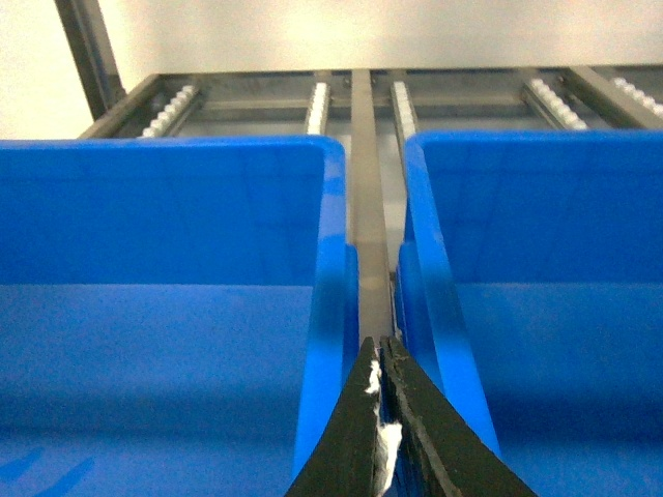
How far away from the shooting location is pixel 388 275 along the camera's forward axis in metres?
0.400

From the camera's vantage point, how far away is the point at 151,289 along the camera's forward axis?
0.418m

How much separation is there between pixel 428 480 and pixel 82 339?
406 millimetres

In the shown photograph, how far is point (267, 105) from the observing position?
0.934 meters

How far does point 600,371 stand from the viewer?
0.348m

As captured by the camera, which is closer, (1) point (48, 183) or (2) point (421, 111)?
(1) point (48, 183)

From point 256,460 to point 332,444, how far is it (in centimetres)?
26.8

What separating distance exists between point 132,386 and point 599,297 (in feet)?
1.425

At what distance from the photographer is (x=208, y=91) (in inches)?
36.71

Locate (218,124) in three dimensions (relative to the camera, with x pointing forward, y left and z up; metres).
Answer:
(0.958, 0.282, 0.313)

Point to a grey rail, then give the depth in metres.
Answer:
(368, 206), 0.499 metres

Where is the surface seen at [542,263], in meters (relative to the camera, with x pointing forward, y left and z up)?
(0.393, -0.191, -0.003)

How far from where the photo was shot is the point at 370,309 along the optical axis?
0.369 metres

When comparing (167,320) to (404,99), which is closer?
(167,320)

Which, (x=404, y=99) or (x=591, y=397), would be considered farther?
(x=404, y=99)

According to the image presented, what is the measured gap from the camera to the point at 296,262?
392 millimetres

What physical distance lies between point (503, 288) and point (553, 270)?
0.049m

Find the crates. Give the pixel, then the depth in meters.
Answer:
(155, 206), 0.353 meters

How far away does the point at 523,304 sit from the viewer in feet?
1.293
